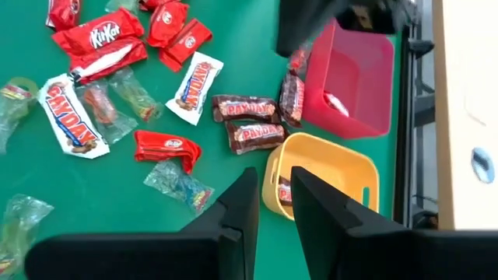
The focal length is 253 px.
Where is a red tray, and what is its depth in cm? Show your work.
Location: (350, 74)
Edges: (306, 77), (392, 83)
Apparent span = √((392 - 306)² + (83 - 77)²) = 86 px
Physical span ≈ 14.3 cm
Depth = focal length · physical span / apparent span = 253 · 14.3 / 86 = 42.1 cm
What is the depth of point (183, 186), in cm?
30.2
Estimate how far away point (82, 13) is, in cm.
30.7
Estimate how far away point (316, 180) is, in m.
0.088
